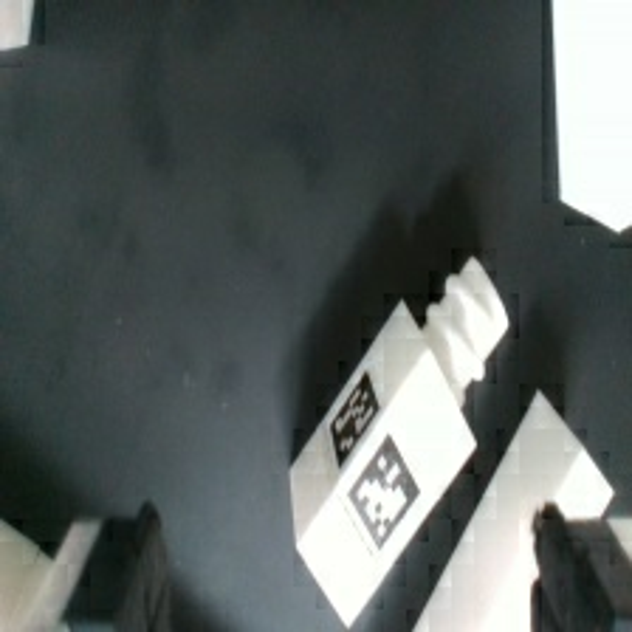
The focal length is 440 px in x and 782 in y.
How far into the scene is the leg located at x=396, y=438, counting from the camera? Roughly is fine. 16 cm
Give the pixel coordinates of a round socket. No round socket in view, so I can't say.
